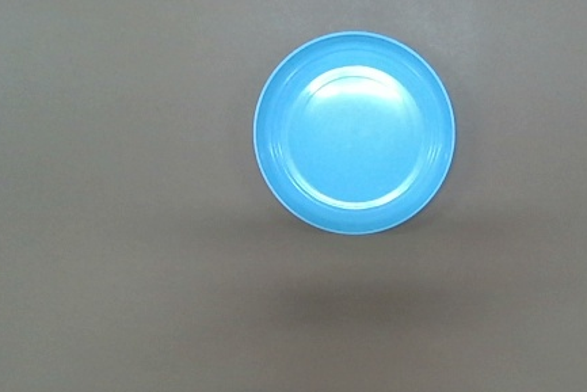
### What would you say the width of the blue plate is? Measure in millimeters. Leave out the unit.
198

